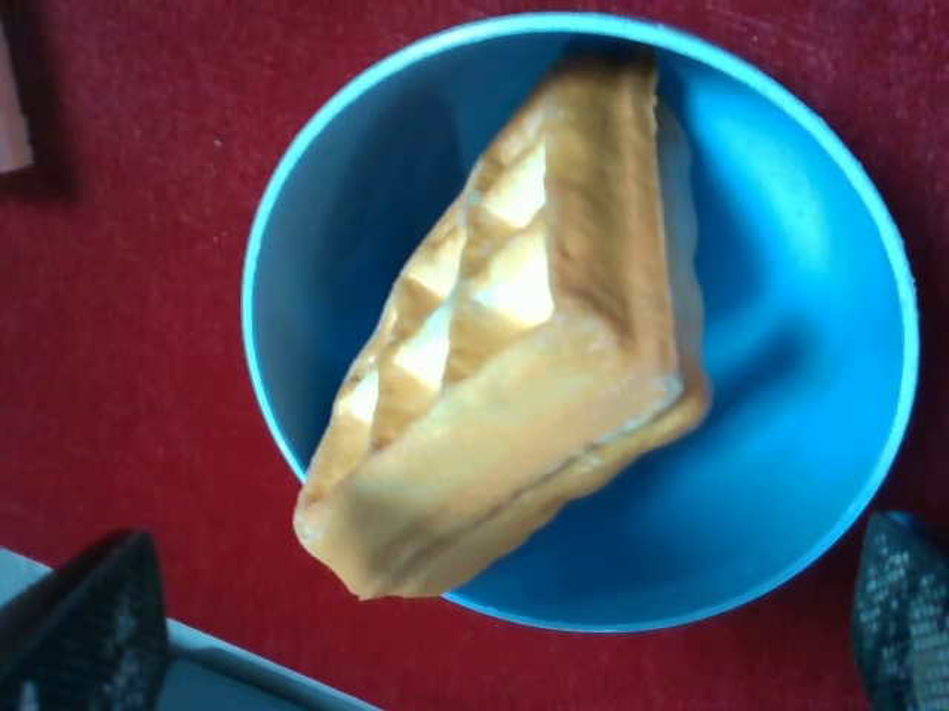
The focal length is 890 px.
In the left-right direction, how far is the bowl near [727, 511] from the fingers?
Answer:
Estimate: 1.8 inches to the right.
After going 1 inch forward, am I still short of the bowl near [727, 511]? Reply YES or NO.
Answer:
YES.
